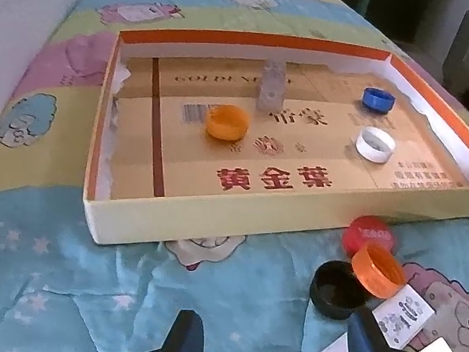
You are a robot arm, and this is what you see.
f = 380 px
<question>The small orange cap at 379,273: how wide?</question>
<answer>29mm</answer>
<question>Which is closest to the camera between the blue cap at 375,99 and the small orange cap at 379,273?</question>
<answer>the small orange cap</answer>
